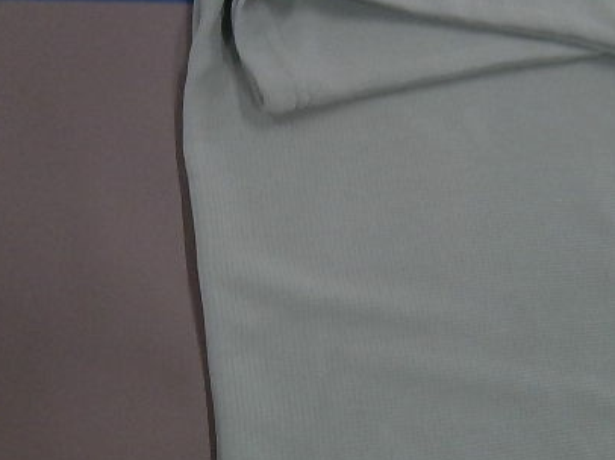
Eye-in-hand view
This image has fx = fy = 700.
* **depth reading for pixel (599, 326):** 32.0 cm
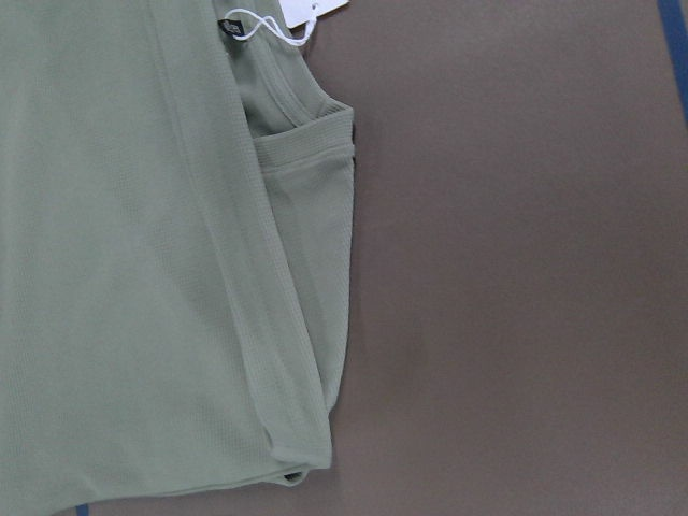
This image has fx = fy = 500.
* **depth reading for pixel (323, 125):** 28.0 cm
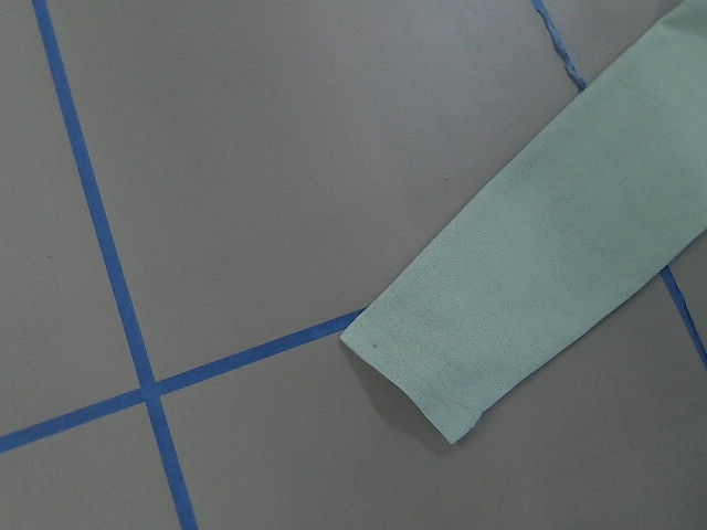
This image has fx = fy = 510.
* **depth reading for pixel (197, 127):** 39.1 cm
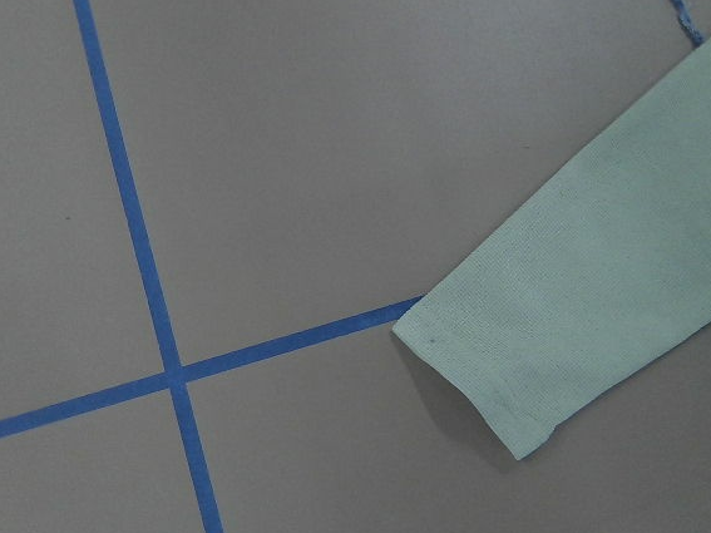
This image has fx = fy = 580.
* **depth reading for pixel (99, 448):** 33.6 cm
